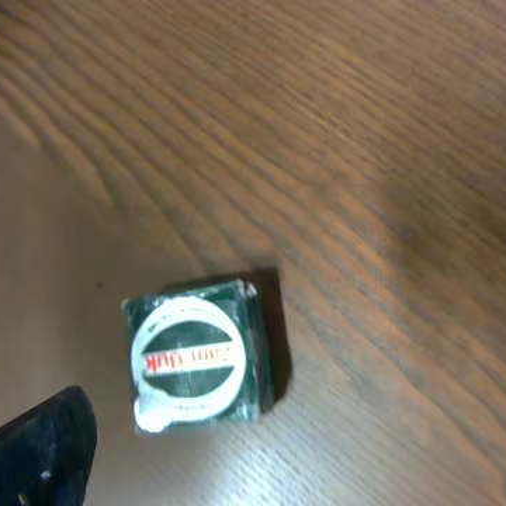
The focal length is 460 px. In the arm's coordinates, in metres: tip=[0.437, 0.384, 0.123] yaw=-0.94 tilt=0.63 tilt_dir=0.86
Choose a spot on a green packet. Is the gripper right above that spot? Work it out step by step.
Green packet: at (201, 381)
Where the gripper would land: (359, 371)
Offset right in the picture ≈ -0.069 m
Offset up in the picture ≈ -0.003 m
Picture right, in the arm's axes = (cos(yaw), sin(yaw)) = (cos(-0.94), sin(-0.94)) = (0.590, -0.808)
Picture up, in the arm's axes = (-sin(yaw), cos(yaw)) = (0.808, 0.590)
Move = offset right × picture right + offset up × picture up = -0.069 × (0.590, -0.808) + (-0.003) × (0.808, 0.590) = (-0.043, 0.054) m
Goal = tip + move = (0.437, 0.384) + (-0.043, 0.054) = (0.394, 0.438) m
Length of the move = √((-0.043)² + 0.054²) = 0.069 m
Lined up (within 0.02 m)? 0.069 ≥ 0.02, so no
